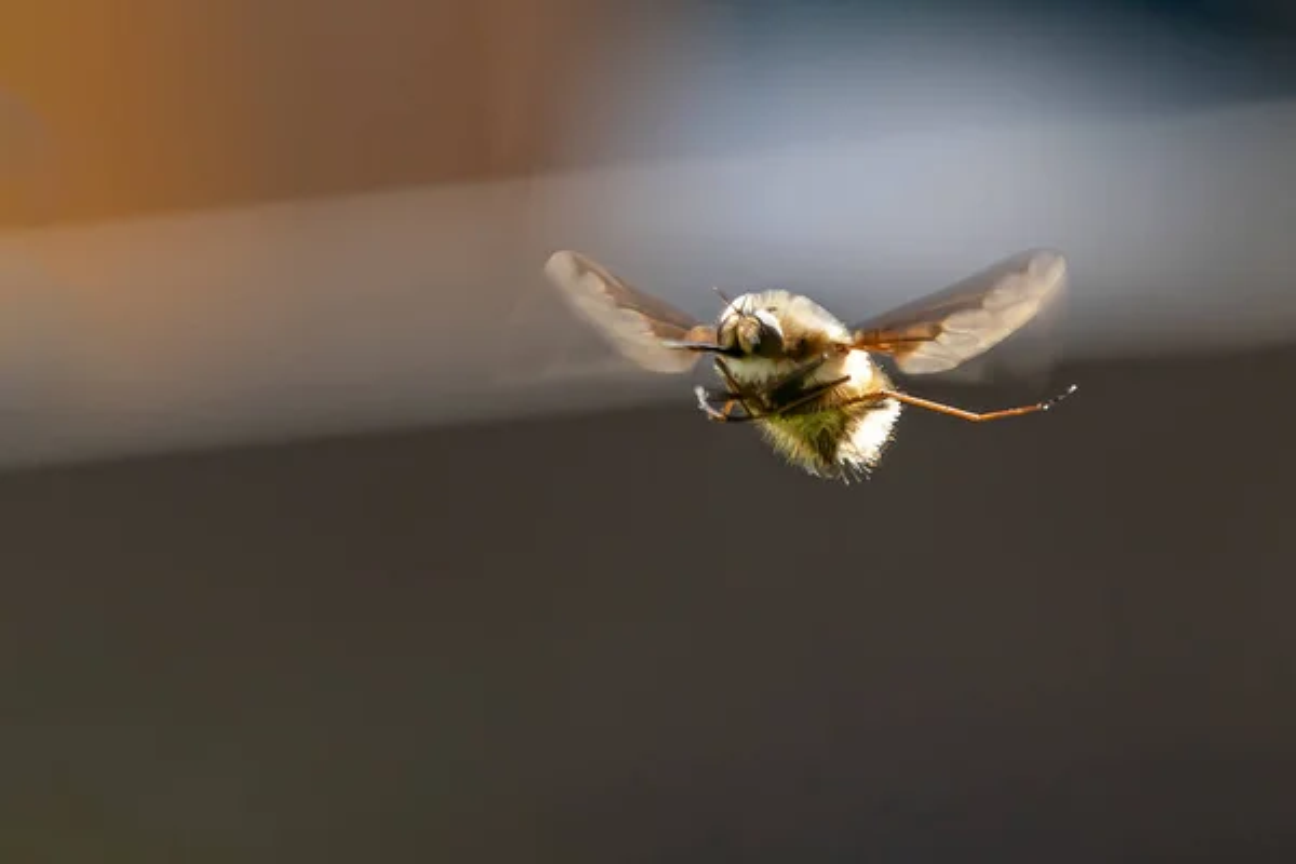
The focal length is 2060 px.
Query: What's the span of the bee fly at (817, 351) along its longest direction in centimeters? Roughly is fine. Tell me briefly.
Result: Looks like 2 cm.
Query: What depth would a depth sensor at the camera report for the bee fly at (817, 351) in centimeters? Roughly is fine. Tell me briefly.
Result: About 9 cm from the camera.
